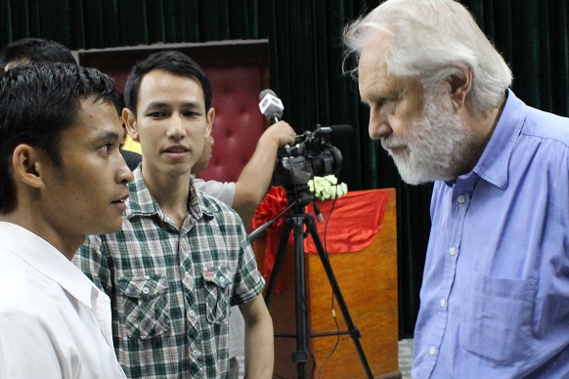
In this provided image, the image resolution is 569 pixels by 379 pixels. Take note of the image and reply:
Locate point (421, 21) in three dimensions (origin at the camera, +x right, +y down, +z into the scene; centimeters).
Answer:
(25, -30, 128)

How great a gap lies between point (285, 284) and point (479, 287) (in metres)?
2.34

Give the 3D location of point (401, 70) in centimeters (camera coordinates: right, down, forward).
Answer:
(21, -21, 129)

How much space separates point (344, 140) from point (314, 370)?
1.93m

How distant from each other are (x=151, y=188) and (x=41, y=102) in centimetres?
60

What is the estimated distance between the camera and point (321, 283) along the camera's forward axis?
3.41 meters

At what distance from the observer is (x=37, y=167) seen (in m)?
0.93

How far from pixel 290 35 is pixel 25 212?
4217 mm

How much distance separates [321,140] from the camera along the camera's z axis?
8.30 ft

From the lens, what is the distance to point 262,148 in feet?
7.93

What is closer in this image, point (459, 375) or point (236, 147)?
point (459, 375)

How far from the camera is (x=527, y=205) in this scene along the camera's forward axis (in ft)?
3.98

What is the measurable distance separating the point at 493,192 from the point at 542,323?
0.82ft

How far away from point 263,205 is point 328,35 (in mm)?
1880

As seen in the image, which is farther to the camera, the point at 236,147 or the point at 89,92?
the point at 236,147

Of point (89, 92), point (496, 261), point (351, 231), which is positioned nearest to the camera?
point (89, 92)

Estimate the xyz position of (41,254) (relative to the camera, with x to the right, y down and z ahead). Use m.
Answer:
(-0.30, 0.08, 0.90)

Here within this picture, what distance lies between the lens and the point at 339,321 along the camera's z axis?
3487mm

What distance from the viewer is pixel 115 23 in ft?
16.8

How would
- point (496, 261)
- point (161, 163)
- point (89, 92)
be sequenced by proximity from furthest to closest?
point (161, 163) > point (496, 261) > point (89, 92)

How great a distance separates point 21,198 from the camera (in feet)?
3.09

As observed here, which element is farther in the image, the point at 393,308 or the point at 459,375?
the point at 393,308

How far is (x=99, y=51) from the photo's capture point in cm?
510
